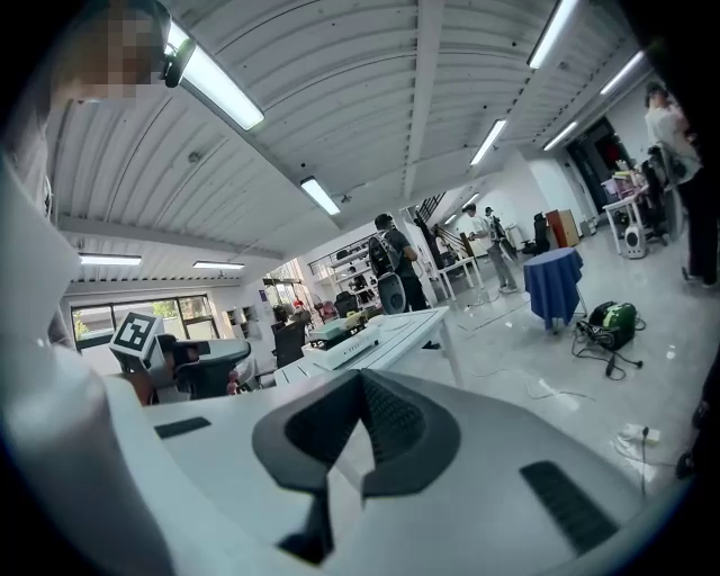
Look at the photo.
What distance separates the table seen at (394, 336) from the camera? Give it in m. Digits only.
0.697
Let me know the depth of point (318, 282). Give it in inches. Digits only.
188.5
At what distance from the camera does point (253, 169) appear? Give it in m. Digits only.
1.639
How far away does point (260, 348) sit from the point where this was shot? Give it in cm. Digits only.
429.7
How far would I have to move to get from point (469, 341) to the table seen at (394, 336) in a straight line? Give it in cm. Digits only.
154.3
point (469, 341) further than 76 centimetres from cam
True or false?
True.
